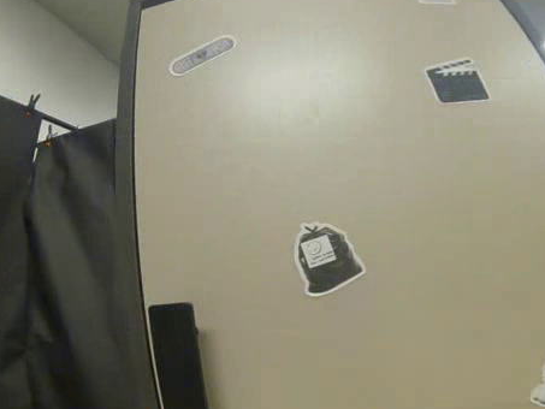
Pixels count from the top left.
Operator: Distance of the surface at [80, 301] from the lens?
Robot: ~1.059 m
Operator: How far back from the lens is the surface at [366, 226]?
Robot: ~0.253 m
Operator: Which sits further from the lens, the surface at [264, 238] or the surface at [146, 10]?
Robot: the surface at [146, 10]
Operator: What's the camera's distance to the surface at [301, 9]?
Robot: ~0.321 m
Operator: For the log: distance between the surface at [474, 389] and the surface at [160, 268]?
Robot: ~0.237 m
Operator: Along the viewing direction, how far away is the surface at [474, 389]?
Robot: ~0.206 m
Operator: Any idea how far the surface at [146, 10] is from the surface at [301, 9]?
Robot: ~0.166 m
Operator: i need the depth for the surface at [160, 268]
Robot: ~0.267 m
